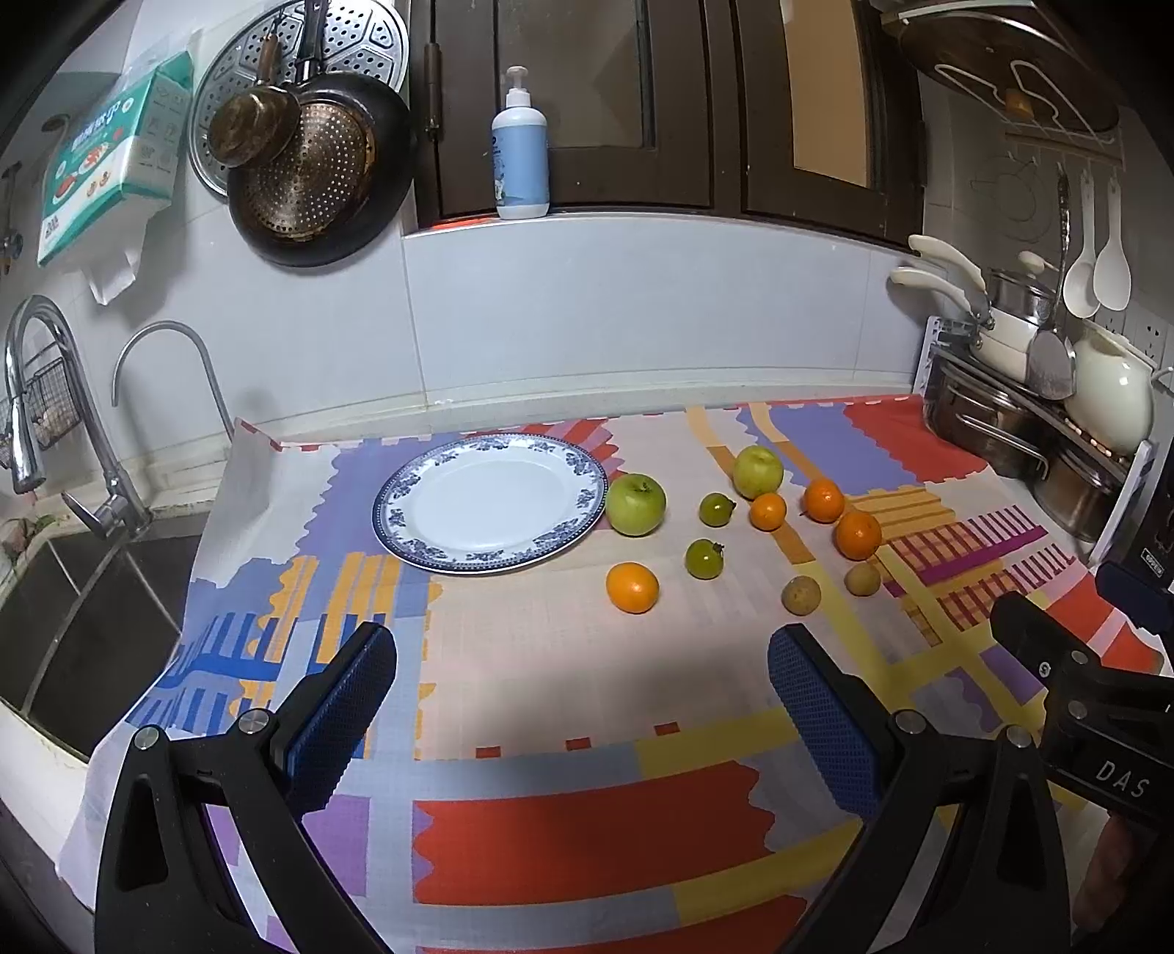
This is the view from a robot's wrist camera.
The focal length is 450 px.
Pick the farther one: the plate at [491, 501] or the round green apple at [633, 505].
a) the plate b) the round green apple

a)

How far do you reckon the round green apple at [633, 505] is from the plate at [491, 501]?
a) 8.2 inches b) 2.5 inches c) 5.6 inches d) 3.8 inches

c)

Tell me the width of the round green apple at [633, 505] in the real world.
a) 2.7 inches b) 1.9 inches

b)

